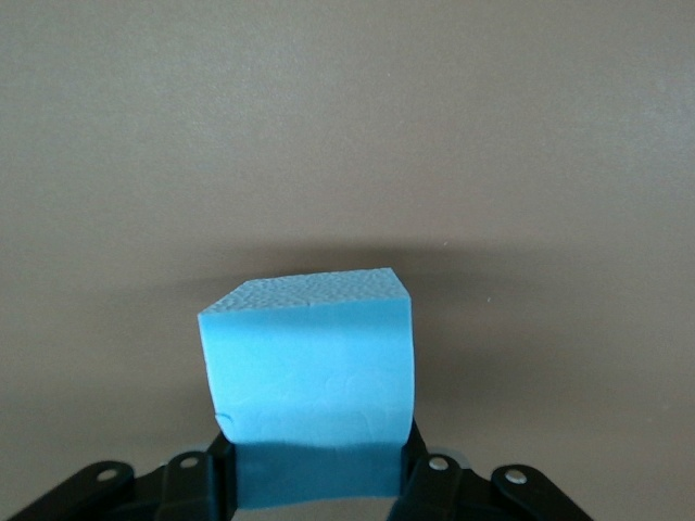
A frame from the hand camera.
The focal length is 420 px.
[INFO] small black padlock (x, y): No small black padlock in view.
[INFO] pixel x=260, y=382 distance to camera: 4.9 in.
[INFO] distance from camera to pixel x=201, y=106: 6.9 in.
